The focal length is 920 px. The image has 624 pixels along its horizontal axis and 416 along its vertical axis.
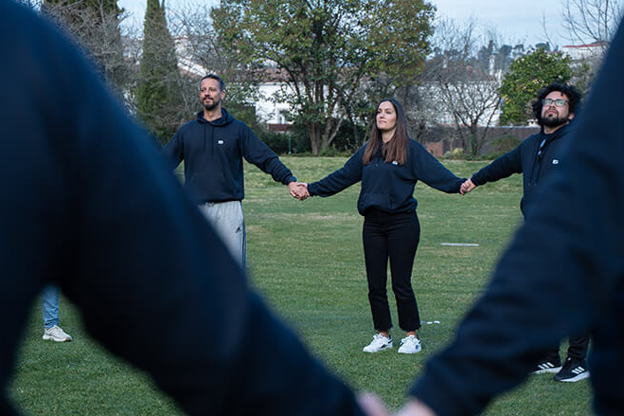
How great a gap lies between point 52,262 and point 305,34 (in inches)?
1740

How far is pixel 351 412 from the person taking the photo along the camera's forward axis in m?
1.57

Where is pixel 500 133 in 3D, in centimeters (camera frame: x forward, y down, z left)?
(5682, -454, -1140)

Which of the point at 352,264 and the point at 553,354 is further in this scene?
the point at 352,264

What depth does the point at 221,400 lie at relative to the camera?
141cm

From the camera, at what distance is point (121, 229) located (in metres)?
1.31

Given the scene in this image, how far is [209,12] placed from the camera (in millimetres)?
48210

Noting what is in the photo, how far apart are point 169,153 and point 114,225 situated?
29.0ft

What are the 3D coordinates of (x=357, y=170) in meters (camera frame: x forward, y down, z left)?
(9.52, -0.39, -0.46)

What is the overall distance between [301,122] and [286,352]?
152ft

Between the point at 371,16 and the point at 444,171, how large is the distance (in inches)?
1464

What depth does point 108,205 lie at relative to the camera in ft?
4.23

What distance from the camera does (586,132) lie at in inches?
68.0

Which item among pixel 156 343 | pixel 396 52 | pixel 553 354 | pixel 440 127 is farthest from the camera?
pixel 440 127

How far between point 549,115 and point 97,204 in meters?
7.03

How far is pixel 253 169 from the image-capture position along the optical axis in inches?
1532

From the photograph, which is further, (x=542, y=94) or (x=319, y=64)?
(x=319, y=64)

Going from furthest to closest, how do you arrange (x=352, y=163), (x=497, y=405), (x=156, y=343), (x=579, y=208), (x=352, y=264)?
(x=352, y=264) > (x=352, y=163) > (x=497, y=405) > (x=579, y=208) > (x=156, y=343)

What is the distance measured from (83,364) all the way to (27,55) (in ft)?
22.6

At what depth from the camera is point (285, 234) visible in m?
21.1

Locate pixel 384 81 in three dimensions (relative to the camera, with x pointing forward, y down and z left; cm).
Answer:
(4887, -667, -382)

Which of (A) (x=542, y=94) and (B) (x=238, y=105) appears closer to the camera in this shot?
(A) (x=542, y=94)

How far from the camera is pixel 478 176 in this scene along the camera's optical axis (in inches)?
396
